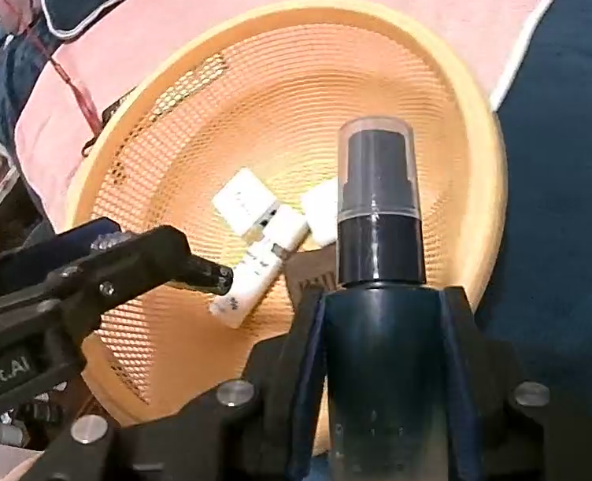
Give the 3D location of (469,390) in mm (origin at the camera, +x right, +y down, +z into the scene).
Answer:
(30, 27, 79)

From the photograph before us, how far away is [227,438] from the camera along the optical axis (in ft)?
0.25

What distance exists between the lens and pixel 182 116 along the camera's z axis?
0.35m

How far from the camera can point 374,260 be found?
10.5cm

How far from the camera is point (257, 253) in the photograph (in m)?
0.33

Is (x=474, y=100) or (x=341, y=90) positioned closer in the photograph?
(x=474, y=100)

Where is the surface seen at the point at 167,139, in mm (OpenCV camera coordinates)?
(-99, -74, 355)

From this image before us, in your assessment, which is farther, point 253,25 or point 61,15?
point 61,15

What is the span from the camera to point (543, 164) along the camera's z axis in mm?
280

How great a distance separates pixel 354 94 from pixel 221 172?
0.407 ft

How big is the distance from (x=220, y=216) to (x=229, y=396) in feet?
0.99

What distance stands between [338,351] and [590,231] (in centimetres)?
21.9

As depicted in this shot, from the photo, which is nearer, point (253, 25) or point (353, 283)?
point (353, 283)

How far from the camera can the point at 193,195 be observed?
38.2 centimetres

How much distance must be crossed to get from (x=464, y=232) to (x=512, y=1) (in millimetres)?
268

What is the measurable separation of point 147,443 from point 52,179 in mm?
559

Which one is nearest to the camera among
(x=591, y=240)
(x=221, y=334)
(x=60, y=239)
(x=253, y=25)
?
(x=60, y=239)

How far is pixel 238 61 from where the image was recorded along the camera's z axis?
1.082 feet

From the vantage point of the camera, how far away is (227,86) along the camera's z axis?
0.35 m

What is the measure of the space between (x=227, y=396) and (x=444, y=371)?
49 millimetres

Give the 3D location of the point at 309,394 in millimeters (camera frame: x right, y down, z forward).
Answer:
(2, 29, 90)

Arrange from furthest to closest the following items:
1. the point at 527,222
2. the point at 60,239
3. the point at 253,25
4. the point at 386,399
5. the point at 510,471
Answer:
the point at 253,25 → the point at 527,222 → the point at 60,239 → the point at 386,399 → the point at 510,471

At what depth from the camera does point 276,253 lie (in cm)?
32.7
